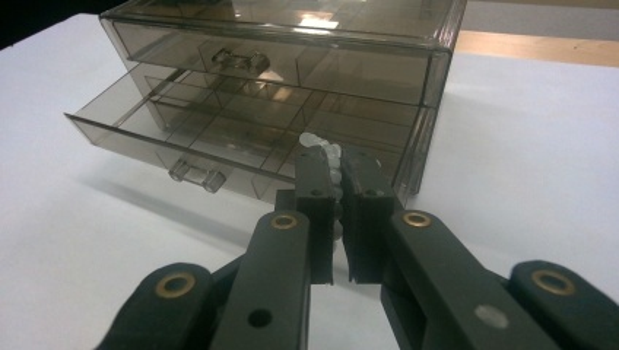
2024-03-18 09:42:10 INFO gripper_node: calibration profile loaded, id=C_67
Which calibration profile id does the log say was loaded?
C_67
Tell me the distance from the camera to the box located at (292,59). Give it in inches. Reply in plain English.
Its depth is about 7.2 in.
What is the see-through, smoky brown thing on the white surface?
A plastic drawer organizer
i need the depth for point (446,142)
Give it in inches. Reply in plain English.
10.0 in from the camera.
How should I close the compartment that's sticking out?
Move the gripper and what it holds clear first, then push the drawer gently and straight in.
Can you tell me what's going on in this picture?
A dark gripper holds a lumpy whitish item in front of a smoky, see-through set of drawers, one of which is pulled open, on a white surface.
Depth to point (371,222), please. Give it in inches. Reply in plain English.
Roughly 3.2 in.
